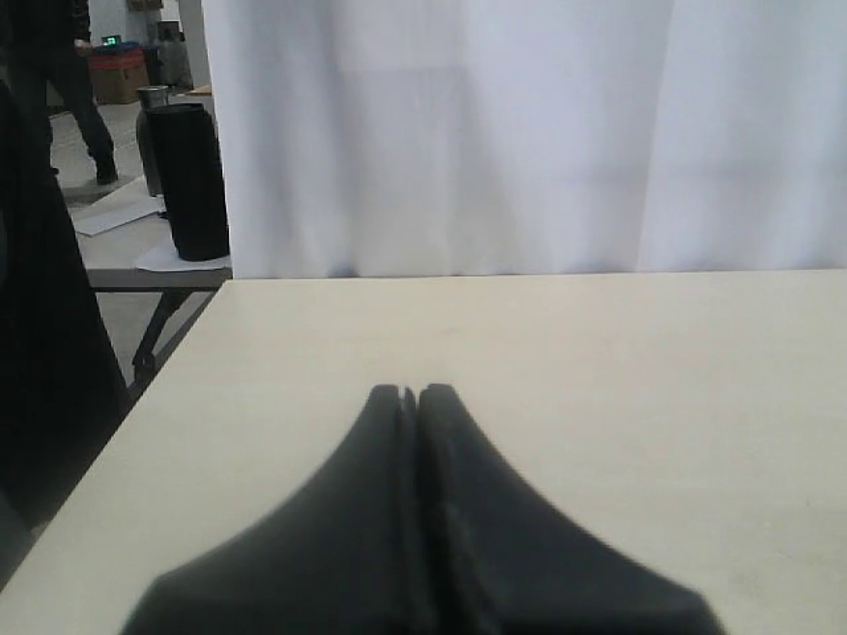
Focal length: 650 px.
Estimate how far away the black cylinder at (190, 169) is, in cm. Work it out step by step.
Physical span ≈ 16.6 cm
Opposite edges: (177, 104), (209, 258)
Span in the image = √((209 − 177)² + (258 − 104)²) = 157 px
Depth = focal length × physical span ÷ span in the image = 650 × 16.6 ÷ 157 = 68.7 cm
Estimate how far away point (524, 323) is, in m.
0.593
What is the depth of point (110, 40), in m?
3.535
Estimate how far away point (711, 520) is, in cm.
37.7
